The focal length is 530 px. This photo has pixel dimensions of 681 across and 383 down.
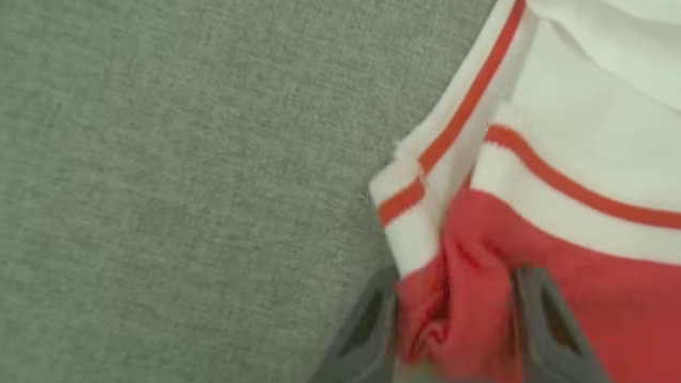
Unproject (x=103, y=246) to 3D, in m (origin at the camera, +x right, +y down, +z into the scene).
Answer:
(-0.045, 0.011, 0.110)

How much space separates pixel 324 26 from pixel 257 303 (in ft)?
0.206

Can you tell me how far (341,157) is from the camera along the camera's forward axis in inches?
4.50

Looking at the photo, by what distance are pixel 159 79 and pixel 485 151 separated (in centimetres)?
7.0

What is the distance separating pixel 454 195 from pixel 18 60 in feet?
0.304

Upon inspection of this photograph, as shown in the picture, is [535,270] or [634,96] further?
[634,96]

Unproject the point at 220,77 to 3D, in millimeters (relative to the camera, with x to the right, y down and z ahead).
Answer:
(-25, -24, 119)

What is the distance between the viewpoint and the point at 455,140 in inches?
4.68

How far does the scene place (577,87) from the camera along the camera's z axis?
0.413 feet

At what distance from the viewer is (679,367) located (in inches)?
4.30

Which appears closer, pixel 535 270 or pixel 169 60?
pixel 535 270

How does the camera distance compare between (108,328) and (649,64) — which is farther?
(649,64)

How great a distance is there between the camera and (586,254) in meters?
0.113

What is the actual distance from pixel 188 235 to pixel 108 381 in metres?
0.030

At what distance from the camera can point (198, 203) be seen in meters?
0.111

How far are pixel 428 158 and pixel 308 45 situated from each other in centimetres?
3.7

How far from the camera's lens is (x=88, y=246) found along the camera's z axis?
0.360ft

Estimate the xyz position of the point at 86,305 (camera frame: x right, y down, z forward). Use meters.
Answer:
(-0.047, 0.022, 0.107)

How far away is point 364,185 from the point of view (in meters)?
0.113

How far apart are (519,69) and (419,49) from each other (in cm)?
2.6

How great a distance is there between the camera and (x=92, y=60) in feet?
0.392
